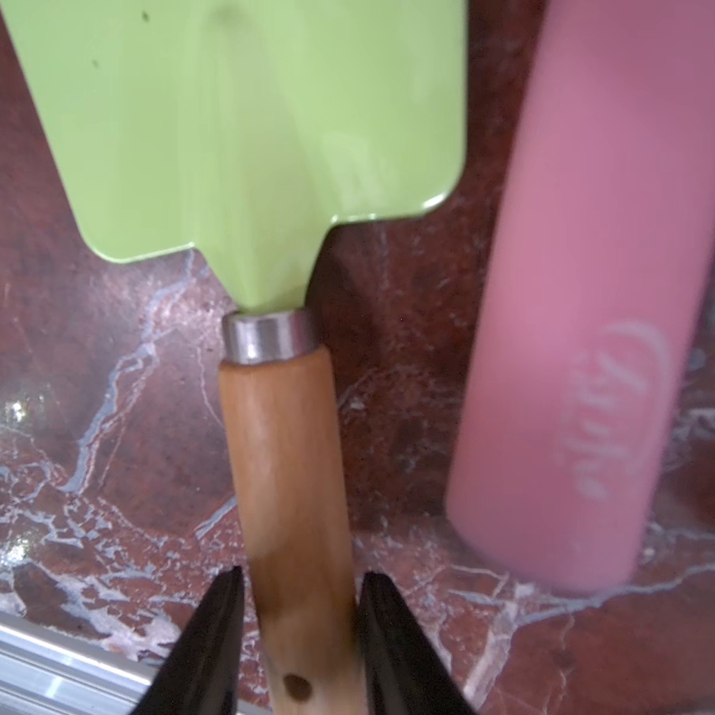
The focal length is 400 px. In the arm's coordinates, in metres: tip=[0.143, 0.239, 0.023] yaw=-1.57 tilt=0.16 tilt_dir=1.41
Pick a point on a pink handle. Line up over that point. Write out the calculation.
Pink handle: at (608, 277)
Where the gripper would land: (302, 589)
Error right in the picture ≈ 0.038 m
Error up in the picture ≈ 0.074 m
Picture right, in the arm's axes = (cos(yaw), sin(yaw)) = (cos(-1.57), sin(-1.57)) = (0.001, -1.000)
Picture up, in the arm's axes = (-sin(yaw), cos(yaw)) = (1.000, 0.001)
Move = error right * picture right + error up * picture up = 0.038 * (0.001, -1.000) + 0.074 * (1.000, 0.001) = (0.074, -0.038) m
Goal = tip + move = (0.143, 0.239) + (0.074, -0.038) = (0.217, 0.201) m
Length of the move = sqrt(0.074^2 + (-0.038)^2) = 0.083 m
Lined up to begin with (within 0.02 m)? 0.083 >= 0.02, so no
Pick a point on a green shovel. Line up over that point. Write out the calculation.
Green shovel: at (255, 123)
Where the gripper would land: (302, 589)
Error right in the picture ≈ -0.011 m
Error up in the picture ≈ 0.091 m
Picture right, in the arm's axes = (cos(yaw), sin(yaw)) = (cos(-1.57), sin(-1.57)) = (0.001, -1.000)
Picture up, in the arm's axes = (-sin(yaw), cos(yaw)) = (1.000, 0.001)
Move = error right * picture right + error up * picture up = -0.011 * (0.001, -1.000) + 0.091 * (1.000, 0.001) = (0.091, 0.011) m
Goal = tip + move = (0.143, 0.239) + (0.091, 0.011) = (0.234, 0.250) m
Length of the move = sqrt(0.091^2 + 0.011^2) = 0.092 m
Lined up to begin with (within 0.02 m)? 0.092 >= 0.02, so no
